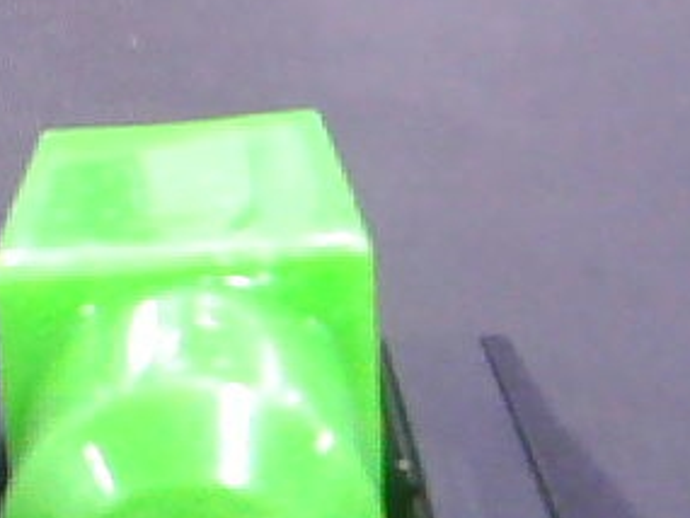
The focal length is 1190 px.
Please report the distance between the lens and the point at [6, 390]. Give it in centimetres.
10.5 centimetres
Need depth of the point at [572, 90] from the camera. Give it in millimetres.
745 millimetres
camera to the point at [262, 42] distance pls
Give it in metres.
0.740 metres
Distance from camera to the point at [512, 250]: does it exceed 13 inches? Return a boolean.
True
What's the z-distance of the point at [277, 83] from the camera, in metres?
0.708 metres
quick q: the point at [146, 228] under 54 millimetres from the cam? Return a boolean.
False
